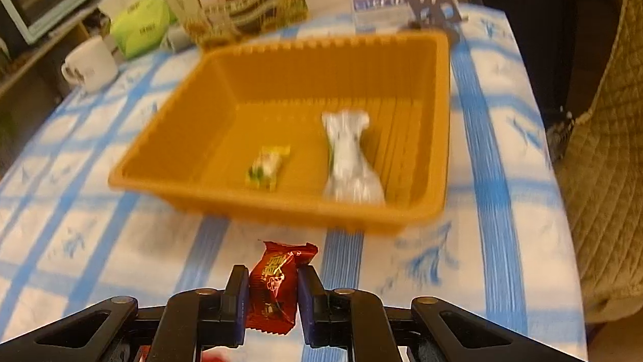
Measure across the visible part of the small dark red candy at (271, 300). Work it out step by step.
True span ≈ 3.4 cm
Opposite edges: (262, 331), (289, 245)
Span in pixels = √((289 - 262)² + (331 - 245)²) = 90 px
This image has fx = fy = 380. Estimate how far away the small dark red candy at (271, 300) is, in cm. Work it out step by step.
Depth = focal length × true span / span in pixels = 380 × 3.4 / 90 = 14.4 cm
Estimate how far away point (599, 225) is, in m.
0.488
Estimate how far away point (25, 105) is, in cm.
131.4
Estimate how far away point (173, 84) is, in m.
0.559
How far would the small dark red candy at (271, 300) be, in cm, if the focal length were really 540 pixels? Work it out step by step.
Depth = focal length × true span / span in pixels = 540 × 3.4 / 90 = 20.4 cm
